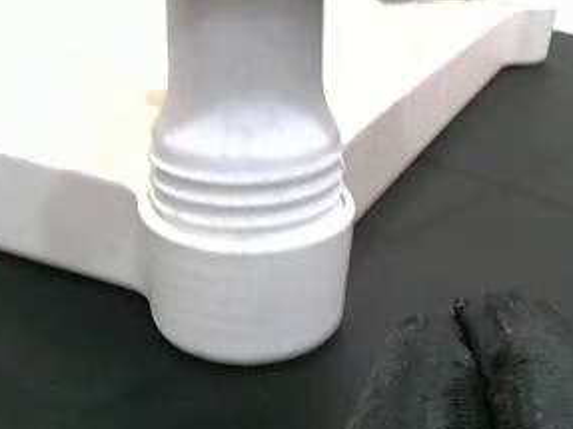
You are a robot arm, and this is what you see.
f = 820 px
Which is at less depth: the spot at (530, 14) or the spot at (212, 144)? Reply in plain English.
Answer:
Looks like the spot at (212, 144).
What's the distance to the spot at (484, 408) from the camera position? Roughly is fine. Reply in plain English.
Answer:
Around 70 mm.
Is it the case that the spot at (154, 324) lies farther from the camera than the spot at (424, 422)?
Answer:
yes
